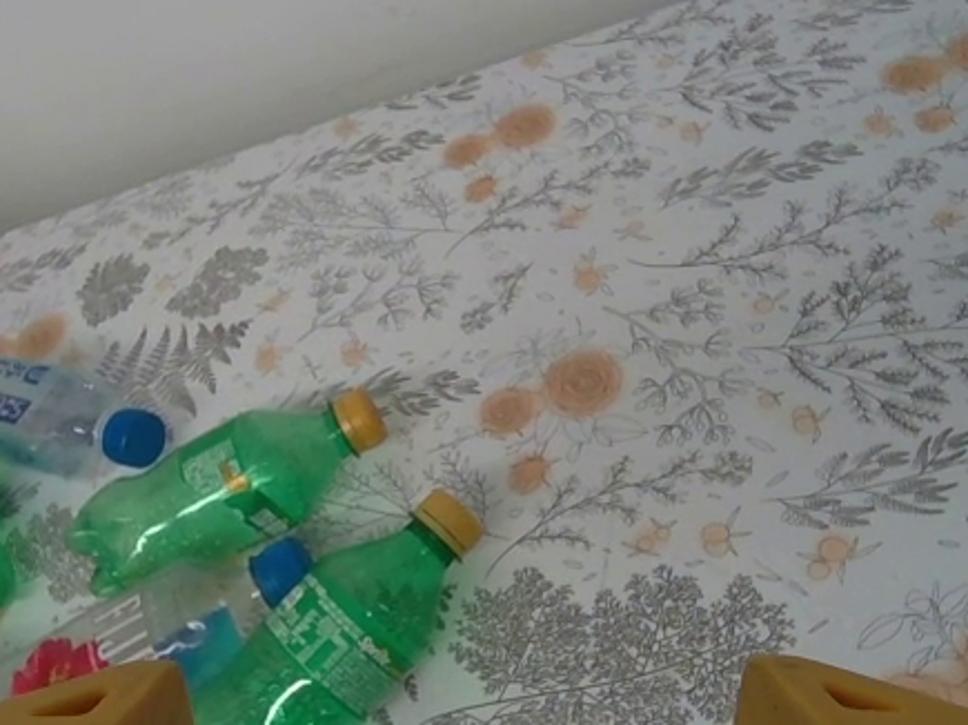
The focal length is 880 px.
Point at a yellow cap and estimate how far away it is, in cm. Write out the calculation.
Position in the image: (439, 512)
Edges: (426, 499), (475, 541)
Apparent span = √((475 - 426)² + (541 - 499)²) = 65 px
Real span ≈ 2.8 cm
Depth = focal length · real span / apparent span = 880 · 2.8 / 65 = 37.9 cm
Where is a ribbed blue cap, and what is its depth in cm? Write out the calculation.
Position in the image: (136, 434)
Edges: (102, 431), (166, 443)
Apparent span = √((166 - 102)² + (443 - 431)²) = 65 px
Real span ≈ 3.4 cm
Depth = focal length · real span / apparent span = 880 · 3.4 / 65 = 46.0 cm
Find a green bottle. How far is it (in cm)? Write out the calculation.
Position in the image: (326, 661)
Edges: (274, 610), (382, 703)
Apparent span = √((382 - 274)² + (703 - 610)²) = 143 px
Real span ≈ 5.8 cm
Depth = focal length · real span / apparent span = 880 · 5.8 / 143 = 35.7 cm
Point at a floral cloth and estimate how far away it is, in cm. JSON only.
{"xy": [739, 290], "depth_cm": 44.3}
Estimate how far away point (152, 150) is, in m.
0.703
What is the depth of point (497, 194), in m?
0.535
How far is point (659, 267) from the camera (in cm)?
46.6
